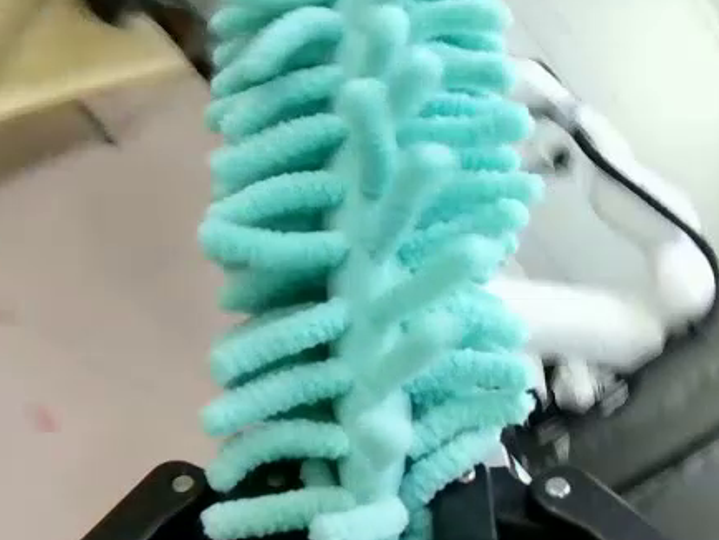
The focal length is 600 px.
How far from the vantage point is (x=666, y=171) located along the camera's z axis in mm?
3318

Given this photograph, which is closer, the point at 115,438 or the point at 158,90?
the point at 115,438

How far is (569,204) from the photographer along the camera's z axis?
3.631 meters

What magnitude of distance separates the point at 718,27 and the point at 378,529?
3.751 meters

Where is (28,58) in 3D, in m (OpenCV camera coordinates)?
(-0.290, -0.182, 0.449)

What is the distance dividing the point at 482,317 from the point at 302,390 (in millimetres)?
32

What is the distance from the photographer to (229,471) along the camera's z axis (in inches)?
3.89

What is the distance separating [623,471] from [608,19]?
2.560m

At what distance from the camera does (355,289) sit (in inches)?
3.77

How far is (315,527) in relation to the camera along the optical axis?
90 millimetres

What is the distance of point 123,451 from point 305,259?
19.91 inches

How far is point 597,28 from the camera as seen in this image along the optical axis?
3.077 m

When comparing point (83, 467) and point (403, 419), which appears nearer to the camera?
point (403, 419)

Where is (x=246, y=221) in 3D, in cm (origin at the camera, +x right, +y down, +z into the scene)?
(-1.9, -0.8, 9.7)

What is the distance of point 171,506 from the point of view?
9.5 cm

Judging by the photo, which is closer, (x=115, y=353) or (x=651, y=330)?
(x=115, y=353)

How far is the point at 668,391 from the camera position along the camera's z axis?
3.246 m
